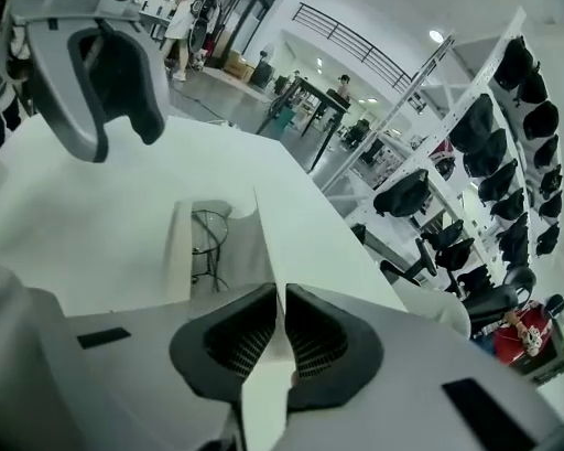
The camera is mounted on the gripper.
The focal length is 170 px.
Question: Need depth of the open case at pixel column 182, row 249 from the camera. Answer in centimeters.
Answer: 15.1

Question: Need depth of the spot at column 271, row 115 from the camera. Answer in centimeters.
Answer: 140.0

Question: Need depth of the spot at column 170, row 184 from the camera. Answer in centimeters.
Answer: 19.3

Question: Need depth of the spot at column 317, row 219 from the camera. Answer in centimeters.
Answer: 33.4

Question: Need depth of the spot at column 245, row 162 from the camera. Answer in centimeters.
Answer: 32.1

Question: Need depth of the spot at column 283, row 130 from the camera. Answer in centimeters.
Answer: 229.6

